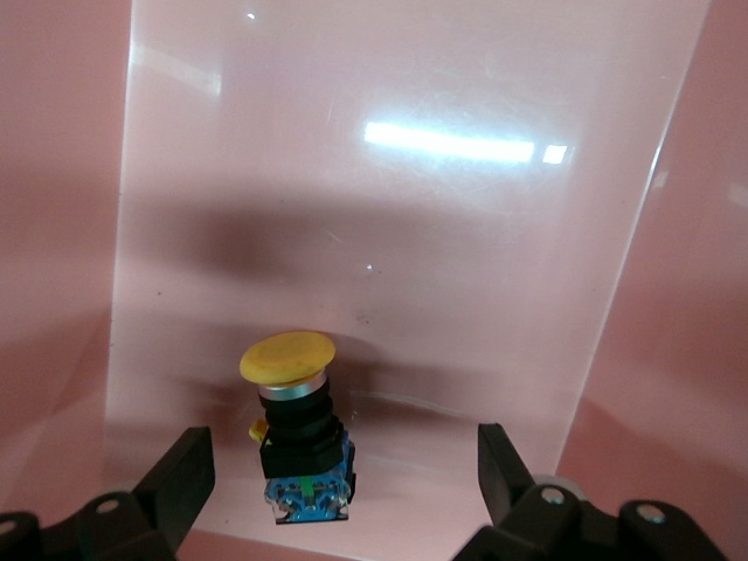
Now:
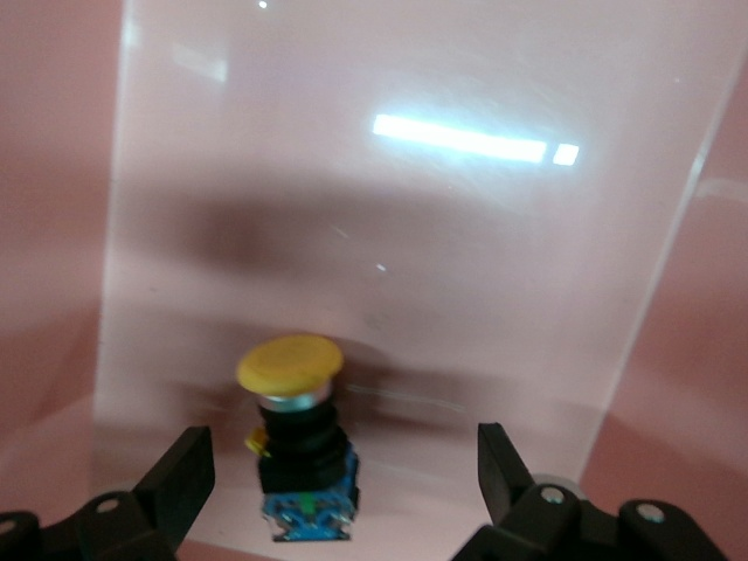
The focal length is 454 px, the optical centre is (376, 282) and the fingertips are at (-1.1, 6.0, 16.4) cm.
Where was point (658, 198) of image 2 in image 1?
[620, 196]
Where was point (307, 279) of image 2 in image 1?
[303, 280]
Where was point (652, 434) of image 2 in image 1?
[622, 414]
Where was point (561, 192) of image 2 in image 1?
[531, 193]
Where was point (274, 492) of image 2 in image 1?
[276, 477]
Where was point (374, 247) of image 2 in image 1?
[363, 248]
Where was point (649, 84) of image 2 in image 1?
[606, 92]
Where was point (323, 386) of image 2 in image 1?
[318, 375]
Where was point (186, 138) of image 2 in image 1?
[187, 152]
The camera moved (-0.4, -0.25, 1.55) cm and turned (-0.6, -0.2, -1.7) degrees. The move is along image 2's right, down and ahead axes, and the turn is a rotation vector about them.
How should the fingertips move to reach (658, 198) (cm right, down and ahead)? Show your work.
Match in image 1: (620, 196)
Lens distortion: small
Without the rotation = (620, 196) rotated by (0.6, 0.2, 1.7) degrees = (625, 198)
Disparity in x = 625 - 658 = -33 px
Pixels from centre = 625 - 376 = 249 px
Depth = (focal length · move right - pixels from centre · move ahead) / disparity = (454 · (-0.4) - 249 · 1.55) / (-33) = (-181.6 - 385.95) / (-33) = -567.55 / (-33) = 17.2 cm
Right of the camera = (x - centre x) · depth / focal length = (658 - 376) · 17.2 / 454 = 10.7 cm
Down from the camera = (y - centre y) · depth / focal length = (198 - 282) · 17.2 / 454 = -3.2 cm
Offset = (right, down, depth) - fingertips = (10.7, -3.2, 17.2) - (-1.1, 6.0, 16.4) = (11.8, -9.2, 0.8) cm
Would closing now pinch that exact spot? no
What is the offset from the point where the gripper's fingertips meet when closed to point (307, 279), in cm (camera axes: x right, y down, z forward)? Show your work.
Match in image 1: (303, 280)
Lens distortion: small
Without the rotation = (303, 280) rotated by (0.6, 0.2, 1.7) degrees = (305, 273)
Disparity in y = 273 - 279 = -6 px, too small to triangulate
Depth ≈ 18.5 cm
Right of the camera = (x - centre x) · depth / focal length = (307 - 376) · 18.5 / 454 = -2.8 cm
Down from the camera = (y - centre y) · depth / focal length = (279 - 282) · 18.5 / 454 = -0.1 cm
Offset = (right, down, depth) - fingertips = (-2.8, -0.1, 18.5) - (-1.1, 6.0, 16.4) = (-1.7, -6.1, 2.1) cm
Would closing now pinch that exact spot? no
